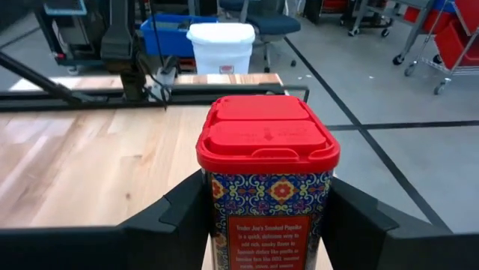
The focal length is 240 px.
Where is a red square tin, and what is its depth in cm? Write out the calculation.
Position in the image: (267, 172)
Edge pixels: (209, 182), (330, 182)
Apparent size = 330 - 209 = 121 px
Actual size ≈ 3.8 cm
Distance = focal length * actual size / apparent size = 240 * 3.8 / 121 = 7.5 cm
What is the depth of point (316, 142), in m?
0.075
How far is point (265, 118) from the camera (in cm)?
9.1
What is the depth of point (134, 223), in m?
0.058
